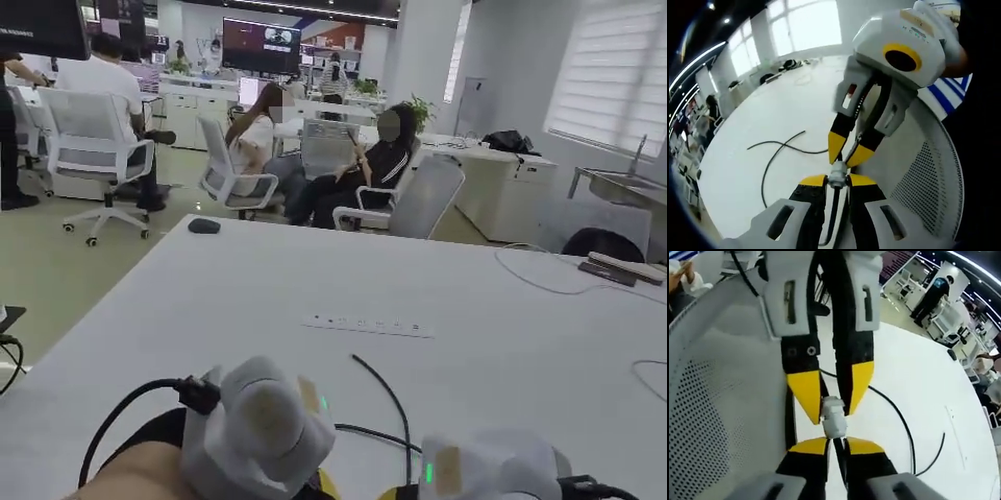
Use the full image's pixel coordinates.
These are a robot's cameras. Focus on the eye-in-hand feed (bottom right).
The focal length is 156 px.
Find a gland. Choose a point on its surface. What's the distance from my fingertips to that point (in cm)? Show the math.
Where the fingertips would meet: pixel (843, 441), depth ≈ 12.5 cm
Gland: pixel (833, 415), depth ≈ 10.9 cm
Forward = object depth - fingertip depth = 10.9 - 12.5 = -1.6 cm
Right of the fingertips ≈ -0.8 cm
Down from the fingertips ≈ -2.9 cm
Straight-line distance = √(forward² + right² + down²) = √((-1.6)² + (-0.8)² + (-2.9)²) = 3.4 cm
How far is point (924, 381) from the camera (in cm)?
54.0
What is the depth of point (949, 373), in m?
0.698
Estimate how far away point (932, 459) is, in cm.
33.2
